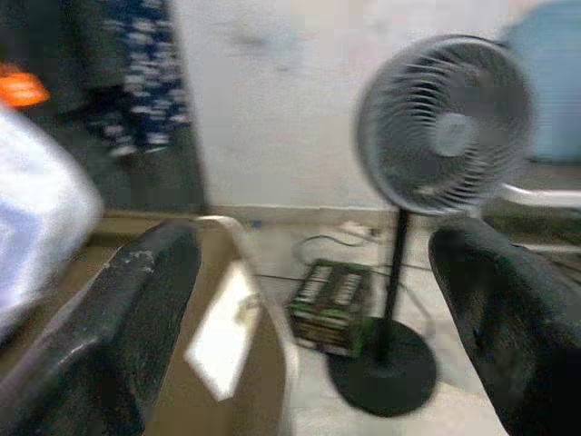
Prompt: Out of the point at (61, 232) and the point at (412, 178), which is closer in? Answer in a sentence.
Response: It looks like the point at (61, 232) is nearer.

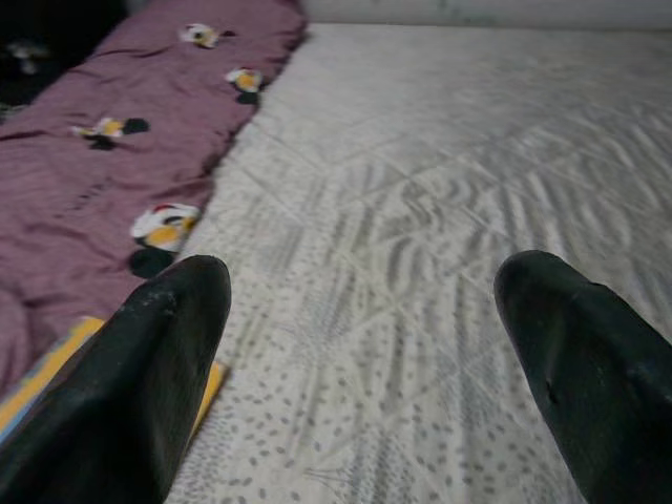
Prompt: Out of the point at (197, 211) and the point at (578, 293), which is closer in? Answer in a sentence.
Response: It looks like the point at (578, 293) is nearer.

